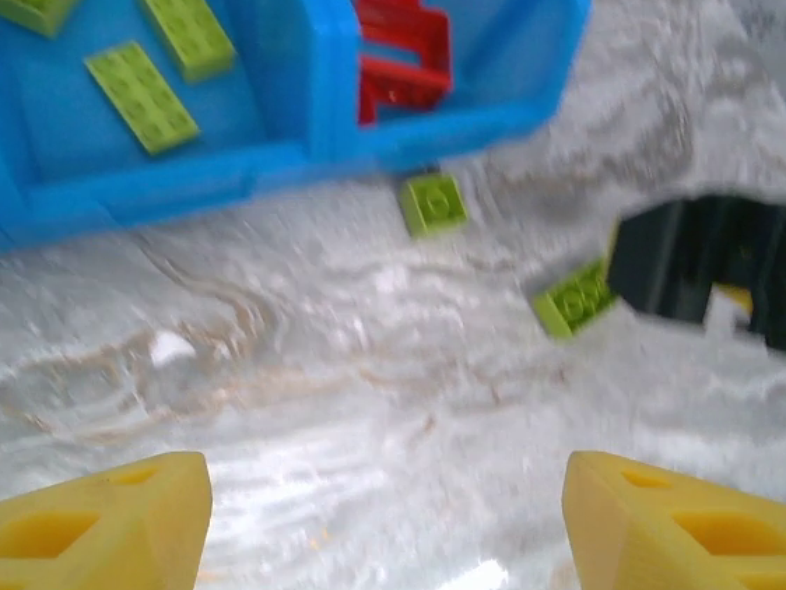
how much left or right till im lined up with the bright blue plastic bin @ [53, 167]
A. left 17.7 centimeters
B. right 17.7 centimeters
A
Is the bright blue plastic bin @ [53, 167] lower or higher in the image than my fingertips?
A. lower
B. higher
B
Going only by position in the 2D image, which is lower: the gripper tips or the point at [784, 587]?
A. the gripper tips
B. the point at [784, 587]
B
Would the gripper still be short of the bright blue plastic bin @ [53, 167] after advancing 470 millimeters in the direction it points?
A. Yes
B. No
B
